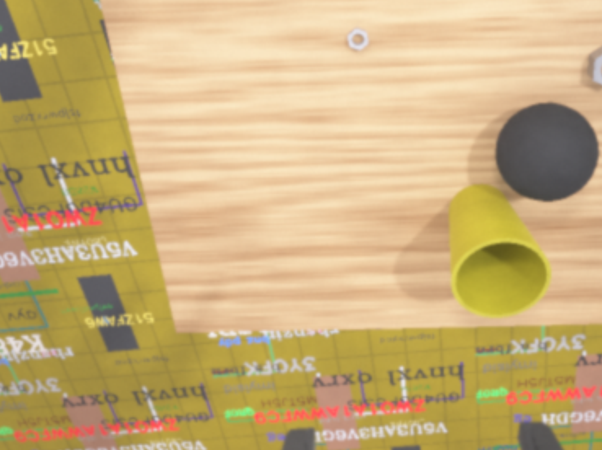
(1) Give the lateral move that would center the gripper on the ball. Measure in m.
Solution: 0.117 m right
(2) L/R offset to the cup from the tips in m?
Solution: 0.100 m right
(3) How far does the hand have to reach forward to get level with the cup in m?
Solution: ~0.285 m
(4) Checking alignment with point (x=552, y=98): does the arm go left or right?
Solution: right
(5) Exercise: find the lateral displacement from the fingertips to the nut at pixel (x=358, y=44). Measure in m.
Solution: 0.003 m left
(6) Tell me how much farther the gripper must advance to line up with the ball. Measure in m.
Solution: ~0.264 m
